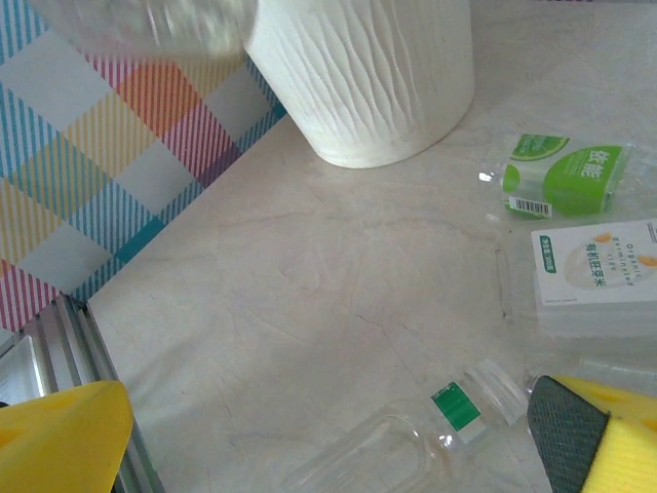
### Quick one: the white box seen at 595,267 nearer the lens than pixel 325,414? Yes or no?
yes

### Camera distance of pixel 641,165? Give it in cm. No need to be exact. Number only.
28

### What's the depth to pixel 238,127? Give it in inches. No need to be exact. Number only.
26

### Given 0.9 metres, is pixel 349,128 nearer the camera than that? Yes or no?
yes

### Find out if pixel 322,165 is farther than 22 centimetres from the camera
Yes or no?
yes

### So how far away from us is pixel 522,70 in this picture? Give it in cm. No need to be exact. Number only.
46

